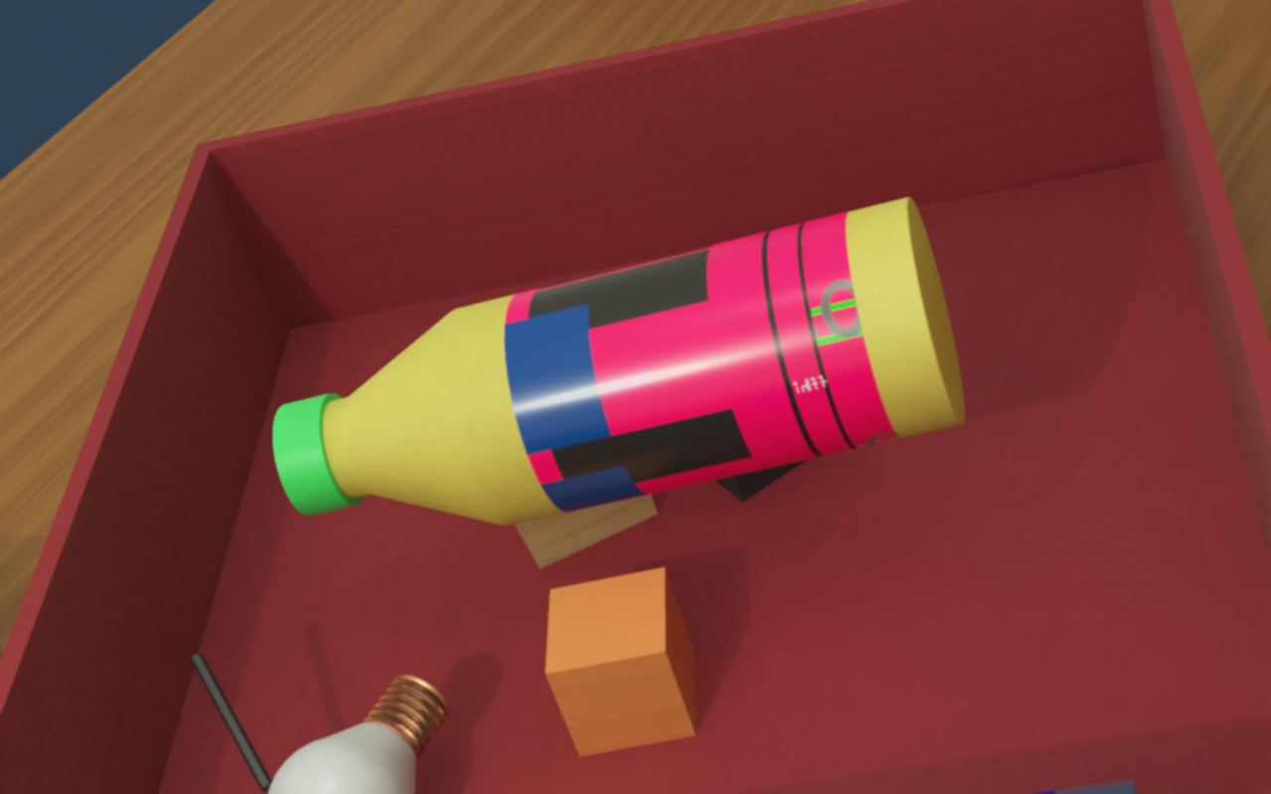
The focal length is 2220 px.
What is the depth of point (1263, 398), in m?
0.478
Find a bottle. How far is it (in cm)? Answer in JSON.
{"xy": [646, 378], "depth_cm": 52.8}
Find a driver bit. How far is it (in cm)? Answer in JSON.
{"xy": [231, 723], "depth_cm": 54.7}
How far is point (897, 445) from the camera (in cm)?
61.1
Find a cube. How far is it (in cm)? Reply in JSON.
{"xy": [621, 662], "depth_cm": 53.1}
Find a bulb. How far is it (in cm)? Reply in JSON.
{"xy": [370, 746], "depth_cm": 53.0}
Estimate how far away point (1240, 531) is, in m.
0.551
